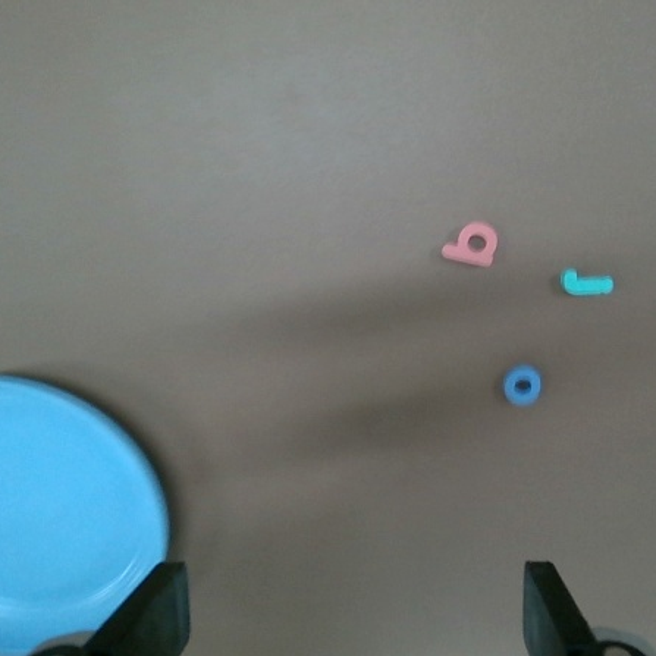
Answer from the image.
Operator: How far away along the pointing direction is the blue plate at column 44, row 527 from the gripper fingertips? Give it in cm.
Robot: 20.3 centimeters
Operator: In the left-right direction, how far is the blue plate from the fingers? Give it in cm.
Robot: 22.1 centimeters to the left
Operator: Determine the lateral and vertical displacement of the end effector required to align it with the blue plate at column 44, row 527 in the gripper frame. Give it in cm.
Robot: 22.1 centimeters to the left, 6.8 centimeters down
